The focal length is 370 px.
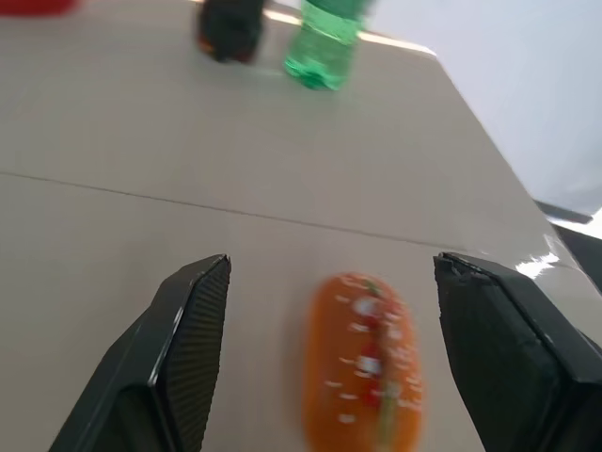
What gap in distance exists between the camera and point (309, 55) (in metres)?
0.339

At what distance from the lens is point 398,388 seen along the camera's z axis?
138 mm

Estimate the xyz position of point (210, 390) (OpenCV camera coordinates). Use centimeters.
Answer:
(-1.8, 3.5, 7.8)

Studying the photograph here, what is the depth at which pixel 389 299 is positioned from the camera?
0.169 meters

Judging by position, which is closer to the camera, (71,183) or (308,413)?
(308,413)

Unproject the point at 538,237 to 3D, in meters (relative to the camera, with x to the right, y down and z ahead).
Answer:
(0.203, 0.009, 0.306)

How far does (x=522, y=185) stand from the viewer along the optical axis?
0.367 metres

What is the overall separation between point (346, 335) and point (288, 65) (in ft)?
0.982

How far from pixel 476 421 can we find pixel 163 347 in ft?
0.209

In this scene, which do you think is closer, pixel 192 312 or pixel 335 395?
pixel 192 312

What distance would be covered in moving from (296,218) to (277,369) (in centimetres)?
10.5

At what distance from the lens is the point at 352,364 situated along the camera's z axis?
142 millimetres

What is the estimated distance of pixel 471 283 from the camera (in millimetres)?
78

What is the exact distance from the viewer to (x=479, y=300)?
0.246ft

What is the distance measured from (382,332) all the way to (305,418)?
4.5 cm

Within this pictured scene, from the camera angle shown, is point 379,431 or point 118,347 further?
point 379,431

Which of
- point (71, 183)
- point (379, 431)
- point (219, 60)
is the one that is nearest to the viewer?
point (379, 431)

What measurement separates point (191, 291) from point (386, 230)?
20.1 cm

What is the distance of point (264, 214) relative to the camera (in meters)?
0.233

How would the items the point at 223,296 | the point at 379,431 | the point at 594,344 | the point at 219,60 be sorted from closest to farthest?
the point at 594,344 → the point at 223,296 → the point at 379,431 → the point at 219,60

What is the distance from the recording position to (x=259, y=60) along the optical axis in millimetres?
385

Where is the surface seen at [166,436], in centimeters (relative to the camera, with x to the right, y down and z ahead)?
(-2.2, 3.5, 6.0)
